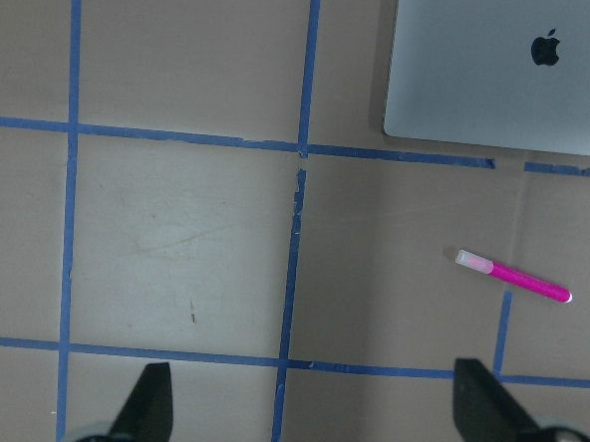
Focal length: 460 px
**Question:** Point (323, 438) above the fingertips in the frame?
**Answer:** No.

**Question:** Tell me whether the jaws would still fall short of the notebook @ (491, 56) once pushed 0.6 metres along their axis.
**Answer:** No

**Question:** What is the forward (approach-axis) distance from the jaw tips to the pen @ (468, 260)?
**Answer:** 13.1 inches more.

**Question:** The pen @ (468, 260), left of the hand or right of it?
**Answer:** Easy: right.

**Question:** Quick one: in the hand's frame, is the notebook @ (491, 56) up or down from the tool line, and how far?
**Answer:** Move 6.9 inches up.

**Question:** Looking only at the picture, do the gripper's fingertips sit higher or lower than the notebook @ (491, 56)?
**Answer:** In the picture, the gripper's fingertips appear lower than the notebook @ (491, 56).

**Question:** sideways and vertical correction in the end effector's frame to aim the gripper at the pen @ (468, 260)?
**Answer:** It's 7.8 inches right and 1.5 inches down in the gripper's frame.

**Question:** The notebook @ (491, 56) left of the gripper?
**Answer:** No

